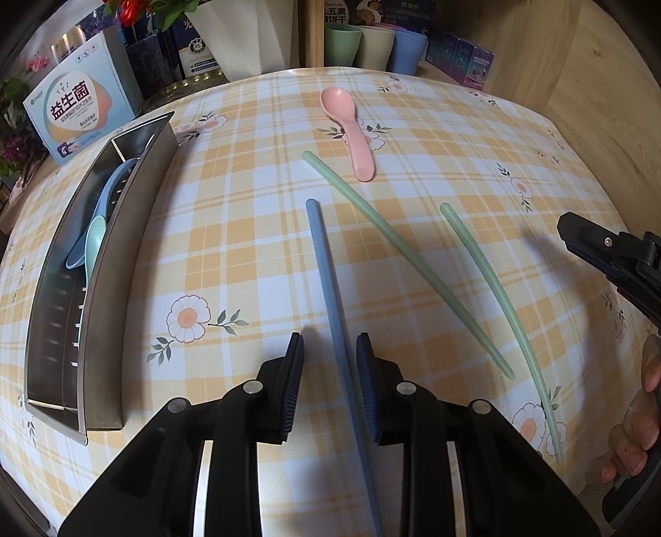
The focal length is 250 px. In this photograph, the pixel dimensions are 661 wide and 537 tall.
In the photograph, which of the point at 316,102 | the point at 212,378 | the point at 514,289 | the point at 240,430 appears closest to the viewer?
the point at 240,430

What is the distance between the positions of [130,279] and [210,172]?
0.364 ft

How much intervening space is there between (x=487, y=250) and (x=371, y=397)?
14.6 cm

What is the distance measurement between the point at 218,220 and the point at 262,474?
0.162 m

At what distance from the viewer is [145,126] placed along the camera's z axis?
18.1 cm

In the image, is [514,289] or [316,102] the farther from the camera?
[316,102]

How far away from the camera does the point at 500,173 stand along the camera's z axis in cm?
20.8

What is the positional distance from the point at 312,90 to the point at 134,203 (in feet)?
0.826

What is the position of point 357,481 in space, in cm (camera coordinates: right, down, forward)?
(1.5, 10.5, 9.7)

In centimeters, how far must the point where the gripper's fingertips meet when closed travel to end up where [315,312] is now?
1.7

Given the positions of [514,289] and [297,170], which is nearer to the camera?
[514,289]

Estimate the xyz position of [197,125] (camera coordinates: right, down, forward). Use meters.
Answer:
(-0.156, -0.177, 0.235)

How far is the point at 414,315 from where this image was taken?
139 millimetres

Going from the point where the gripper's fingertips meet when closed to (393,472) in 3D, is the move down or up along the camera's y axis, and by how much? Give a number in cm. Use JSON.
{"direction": "down", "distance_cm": 6.7}

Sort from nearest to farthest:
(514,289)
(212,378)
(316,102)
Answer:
(212,378)
(514,289)
(316,102)

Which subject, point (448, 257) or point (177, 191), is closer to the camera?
point (448, 257)

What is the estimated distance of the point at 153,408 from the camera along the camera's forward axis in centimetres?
10.7

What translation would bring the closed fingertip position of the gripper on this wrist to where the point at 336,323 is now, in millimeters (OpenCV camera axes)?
(5, -8, 5)

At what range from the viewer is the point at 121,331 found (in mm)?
123

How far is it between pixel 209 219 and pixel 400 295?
0.460ft

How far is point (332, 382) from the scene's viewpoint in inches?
4.77

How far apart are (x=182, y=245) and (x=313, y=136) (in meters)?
0.152

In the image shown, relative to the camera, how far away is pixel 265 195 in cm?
17.7

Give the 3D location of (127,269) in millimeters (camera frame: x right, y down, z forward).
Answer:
(-142, -3, 137)

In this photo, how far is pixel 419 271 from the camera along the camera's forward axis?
0.497 ft

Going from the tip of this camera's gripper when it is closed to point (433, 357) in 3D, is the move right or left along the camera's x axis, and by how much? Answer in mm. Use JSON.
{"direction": "right", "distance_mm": 58}

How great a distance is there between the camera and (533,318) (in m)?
0.137
